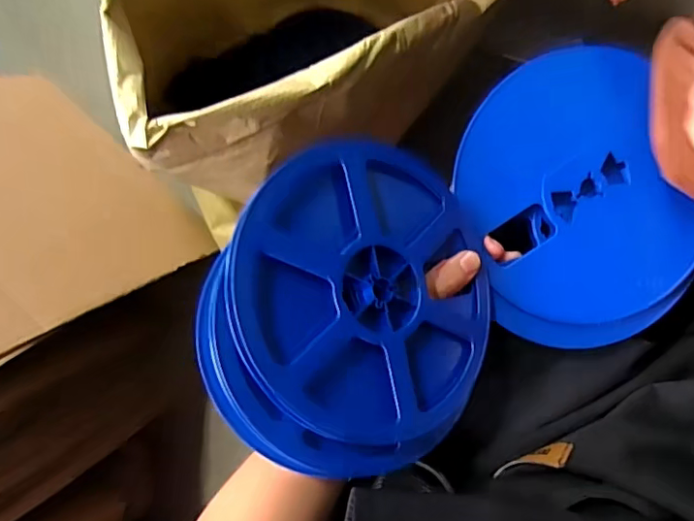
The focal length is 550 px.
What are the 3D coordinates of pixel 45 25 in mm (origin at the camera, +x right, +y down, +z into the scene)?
(-469, -357, 926)

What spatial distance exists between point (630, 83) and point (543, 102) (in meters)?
0.06

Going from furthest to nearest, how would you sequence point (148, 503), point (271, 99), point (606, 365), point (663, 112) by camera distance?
point (148, 503)
point (271, 99)
point (606, 365)
point (663, 112)

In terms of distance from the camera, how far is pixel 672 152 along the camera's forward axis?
34.2cm

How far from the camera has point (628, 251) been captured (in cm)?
36.8

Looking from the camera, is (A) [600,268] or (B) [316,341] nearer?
(B) [316,341]

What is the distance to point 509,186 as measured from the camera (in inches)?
14.38

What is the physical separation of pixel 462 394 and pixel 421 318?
0.06 meters

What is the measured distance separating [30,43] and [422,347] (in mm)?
895

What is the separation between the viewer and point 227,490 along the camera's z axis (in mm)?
352

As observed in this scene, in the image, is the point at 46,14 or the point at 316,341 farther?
the point at 46,14

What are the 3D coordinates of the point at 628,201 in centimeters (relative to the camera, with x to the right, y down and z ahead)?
(18.8, -3.7, 36.5)

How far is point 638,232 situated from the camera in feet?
1.20

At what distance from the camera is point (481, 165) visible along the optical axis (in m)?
0.36

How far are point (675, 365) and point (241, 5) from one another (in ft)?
1.71

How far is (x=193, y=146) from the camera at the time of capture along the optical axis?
18.82 inches

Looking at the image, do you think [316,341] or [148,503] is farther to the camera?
[148,503]

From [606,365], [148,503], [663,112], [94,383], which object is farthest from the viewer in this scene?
[148,503]

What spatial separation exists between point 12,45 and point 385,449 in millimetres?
941

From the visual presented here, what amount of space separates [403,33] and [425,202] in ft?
0.74

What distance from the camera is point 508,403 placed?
1.286 feet

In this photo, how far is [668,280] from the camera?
1.188ft

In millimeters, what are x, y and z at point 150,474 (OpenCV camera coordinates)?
(-302, 334, 818)
